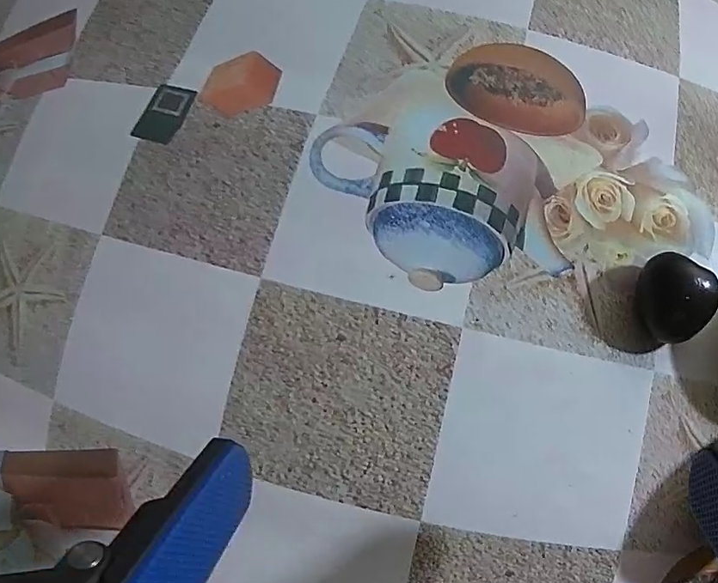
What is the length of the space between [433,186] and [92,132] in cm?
14.1

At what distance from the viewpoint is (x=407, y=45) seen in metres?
0.189

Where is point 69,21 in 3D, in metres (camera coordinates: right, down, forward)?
(-0.150, -0.128, 0.208)

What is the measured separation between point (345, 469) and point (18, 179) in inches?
7.03

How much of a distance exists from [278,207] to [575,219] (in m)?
0.102

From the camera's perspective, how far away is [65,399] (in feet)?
0.548

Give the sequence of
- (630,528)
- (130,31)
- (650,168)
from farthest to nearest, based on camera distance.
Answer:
1. (130,31)
2. (650,168)
3. (630,528)

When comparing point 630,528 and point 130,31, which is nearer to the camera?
point 630,528

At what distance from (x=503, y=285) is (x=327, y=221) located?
0.203 ft

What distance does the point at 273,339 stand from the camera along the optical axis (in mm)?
167

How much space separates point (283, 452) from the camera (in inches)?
6.24

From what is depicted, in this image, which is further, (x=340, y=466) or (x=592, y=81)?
(x=592, y=81)

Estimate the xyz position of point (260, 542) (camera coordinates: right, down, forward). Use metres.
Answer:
(-0.034, 0.078, 0.152)

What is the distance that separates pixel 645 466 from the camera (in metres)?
0.148

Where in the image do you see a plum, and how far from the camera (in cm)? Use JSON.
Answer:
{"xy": [677, 296], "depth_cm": 14.1}

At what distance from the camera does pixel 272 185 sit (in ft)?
0.589

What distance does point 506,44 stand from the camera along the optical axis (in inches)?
7.35

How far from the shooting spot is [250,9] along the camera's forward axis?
0.199m
